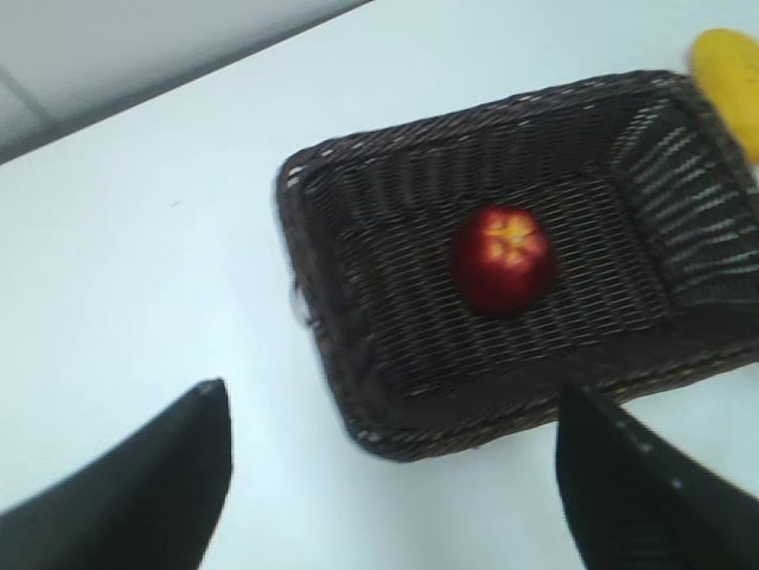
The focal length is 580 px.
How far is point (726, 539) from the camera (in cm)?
6.7
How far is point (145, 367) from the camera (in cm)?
42.7
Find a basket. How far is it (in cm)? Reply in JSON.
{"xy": [356, 393], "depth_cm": 32.3}
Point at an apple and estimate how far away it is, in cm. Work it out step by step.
Location: (503, 258)
Edge pixels: (504, 208), (504, 312)
Size in pixels = 312 - 208 = 104 px
Real size ~ 7.4 cm
Depth = focal length * real size / size in pixels = 580 * 7.4 / 104 = 41.3 cm
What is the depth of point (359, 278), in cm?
43.6
